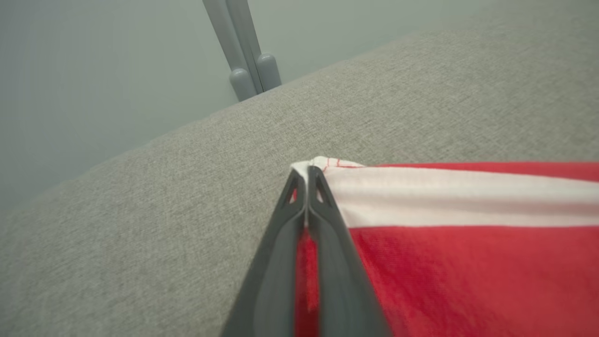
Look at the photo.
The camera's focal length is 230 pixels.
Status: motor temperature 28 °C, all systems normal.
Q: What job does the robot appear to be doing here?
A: Probably gripping or moving some fabric
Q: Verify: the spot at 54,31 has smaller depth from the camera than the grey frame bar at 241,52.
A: Yes
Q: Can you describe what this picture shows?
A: A dark gripper is at the edge of a red and white cloth on a grey textured surface, with grey bars and a pale background behind it.
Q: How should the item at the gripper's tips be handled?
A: Pinch it gently by its edge
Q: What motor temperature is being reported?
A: 28 °C
